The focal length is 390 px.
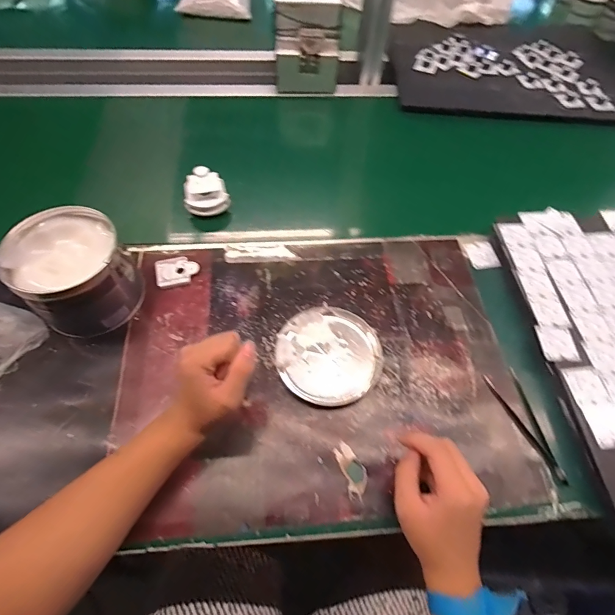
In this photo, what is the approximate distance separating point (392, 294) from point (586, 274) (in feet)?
0.883

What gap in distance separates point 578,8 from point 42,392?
168.4 centimetres

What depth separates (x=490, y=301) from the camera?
56.0 centimetres

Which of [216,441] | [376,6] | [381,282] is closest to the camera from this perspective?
[216,441]

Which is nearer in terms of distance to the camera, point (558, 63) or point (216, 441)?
point (216, 441)

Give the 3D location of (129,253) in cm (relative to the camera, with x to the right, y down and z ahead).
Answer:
(-25.4, -7.7, 56.0)

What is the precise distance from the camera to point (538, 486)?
42.1cm

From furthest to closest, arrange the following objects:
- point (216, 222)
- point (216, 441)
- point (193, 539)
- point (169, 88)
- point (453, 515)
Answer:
point (169, 88)
point (216, 222)
point (216, 441)
point (193, 539)
point (453, 515)

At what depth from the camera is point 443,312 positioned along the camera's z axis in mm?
538

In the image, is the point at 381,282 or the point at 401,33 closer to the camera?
the point at 381,282

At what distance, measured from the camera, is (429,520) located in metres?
0.359

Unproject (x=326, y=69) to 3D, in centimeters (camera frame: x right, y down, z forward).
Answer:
(3.7, -47.0, 77.3)

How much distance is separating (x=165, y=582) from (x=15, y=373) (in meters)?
0.618

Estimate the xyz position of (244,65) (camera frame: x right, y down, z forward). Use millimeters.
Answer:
(-132, -512, 830)

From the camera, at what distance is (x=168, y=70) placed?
86.1 centimetres

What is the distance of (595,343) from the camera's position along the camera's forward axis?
0.490m

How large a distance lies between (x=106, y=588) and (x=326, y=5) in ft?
3.992

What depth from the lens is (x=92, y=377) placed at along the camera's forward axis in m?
0.471

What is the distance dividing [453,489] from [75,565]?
13.68 inches

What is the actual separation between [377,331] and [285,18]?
0.651 m

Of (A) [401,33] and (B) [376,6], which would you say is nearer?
(B) [376,6]

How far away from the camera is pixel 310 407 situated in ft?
1.526

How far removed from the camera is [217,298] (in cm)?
53.8
